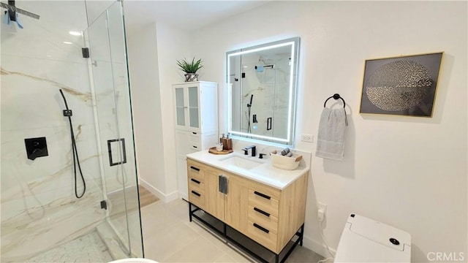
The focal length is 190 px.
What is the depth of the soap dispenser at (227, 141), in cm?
247.1
